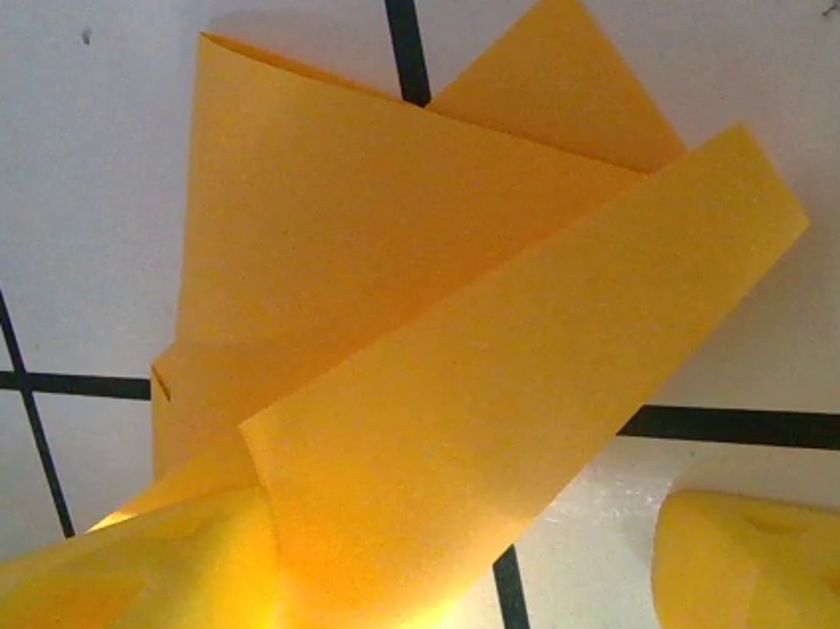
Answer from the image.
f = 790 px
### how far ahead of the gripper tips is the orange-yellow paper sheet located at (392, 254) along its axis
1.5 cm.

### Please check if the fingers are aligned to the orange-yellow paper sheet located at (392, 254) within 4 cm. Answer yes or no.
Yes.

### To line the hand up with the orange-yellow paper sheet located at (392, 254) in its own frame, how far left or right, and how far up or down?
1.0 cm left; 2.8 cm up.

